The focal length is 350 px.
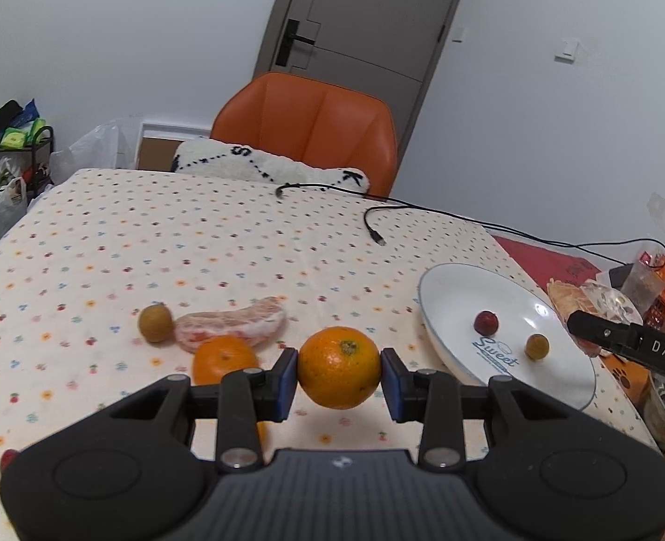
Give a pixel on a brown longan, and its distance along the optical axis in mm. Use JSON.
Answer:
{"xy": [156, 322], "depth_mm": 202}

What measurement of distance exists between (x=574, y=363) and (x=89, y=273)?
46.0 centimetres

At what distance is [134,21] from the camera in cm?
106.2

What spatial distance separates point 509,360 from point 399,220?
28.9 centimetres

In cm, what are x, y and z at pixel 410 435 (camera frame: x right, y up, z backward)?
(5.1, -10.9, -20.7)

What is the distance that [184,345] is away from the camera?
211 mm

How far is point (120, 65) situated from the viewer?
1.161 m

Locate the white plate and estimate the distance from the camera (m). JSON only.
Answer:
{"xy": [456, 298], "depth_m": 0.340}

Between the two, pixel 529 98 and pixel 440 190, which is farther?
pixel 440 190

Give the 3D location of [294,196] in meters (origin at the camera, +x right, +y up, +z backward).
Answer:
(-0.055, 0.106, -0.487)

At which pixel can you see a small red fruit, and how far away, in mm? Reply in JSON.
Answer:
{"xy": [485, 322], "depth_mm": 311}

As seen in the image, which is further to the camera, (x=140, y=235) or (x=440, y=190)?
(x=440, y=190)

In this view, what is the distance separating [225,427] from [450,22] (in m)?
1.976

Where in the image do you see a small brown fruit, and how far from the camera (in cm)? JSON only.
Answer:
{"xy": [537, 346], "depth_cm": 29.6}

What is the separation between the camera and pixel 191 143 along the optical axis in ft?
2.437

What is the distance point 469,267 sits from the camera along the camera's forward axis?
361 mm

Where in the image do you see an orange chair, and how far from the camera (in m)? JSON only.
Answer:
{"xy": [307, 126], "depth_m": 0.850}

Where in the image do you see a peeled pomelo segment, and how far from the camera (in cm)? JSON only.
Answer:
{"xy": [233, 324], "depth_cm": 22.1}

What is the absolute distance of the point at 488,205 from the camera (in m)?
1.206

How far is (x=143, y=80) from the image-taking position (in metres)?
1.247

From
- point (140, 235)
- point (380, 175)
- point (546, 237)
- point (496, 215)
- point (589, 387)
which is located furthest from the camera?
point (496, 215)

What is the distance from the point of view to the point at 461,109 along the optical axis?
1363 mm

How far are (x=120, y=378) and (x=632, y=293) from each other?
679 mm
